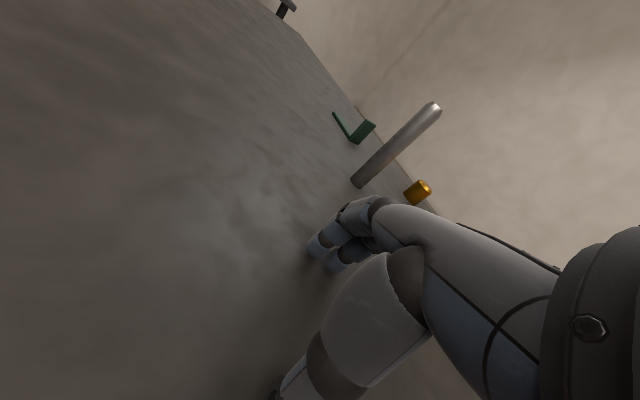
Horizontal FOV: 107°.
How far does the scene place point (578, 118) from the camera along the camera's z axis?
285.9 centimetres

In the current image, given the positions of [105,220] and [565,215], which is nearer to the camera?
[105,220]

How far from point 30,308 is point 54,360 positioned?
0.064 feet

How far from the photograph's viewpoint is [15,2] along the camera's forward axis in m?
0.155

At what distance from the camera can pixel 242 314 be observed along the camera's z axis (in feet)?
0.397

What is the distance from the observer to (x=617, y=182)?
2.588 metres

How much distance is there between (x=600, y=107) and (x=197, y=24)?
4.278 m

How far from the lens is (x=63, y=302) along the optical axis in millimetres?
85

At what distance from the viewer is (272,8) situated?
332.0 cm

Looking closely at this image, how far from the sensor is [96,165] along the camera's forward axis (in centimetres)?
12.2

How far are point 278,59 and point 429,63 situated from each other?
4.839 metres

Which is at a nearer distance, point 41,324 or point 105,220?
point 41,324

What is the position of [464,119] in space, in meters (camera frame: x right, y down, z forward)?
(2.295, -1.279, 3.750)

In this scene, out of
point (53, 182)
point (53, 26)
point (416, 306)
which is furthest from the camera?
point (53, 26)

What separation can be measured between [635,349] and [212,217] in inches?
6.20

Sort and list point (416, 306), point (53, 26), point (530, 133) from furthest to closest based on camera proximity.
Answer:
point (530, 133) > point (53, 26) > point (416, 306)

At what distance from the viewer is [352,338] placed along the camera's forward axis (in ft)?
0.225

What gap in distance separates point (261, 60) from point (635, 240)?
470 millimetres

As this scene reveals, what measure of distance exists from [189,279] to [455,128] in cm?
450.8

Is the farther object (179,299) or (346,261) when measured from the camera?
(346,261)

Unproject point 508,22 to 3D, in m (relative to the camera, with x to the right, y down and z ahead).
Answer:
(2.788, -2.626, 3.492)

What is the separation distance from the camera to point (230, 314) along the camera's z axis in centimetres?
11.8

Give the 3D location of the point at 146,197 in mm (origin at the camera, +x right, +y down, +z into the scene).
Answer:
(-94, -1, 128)
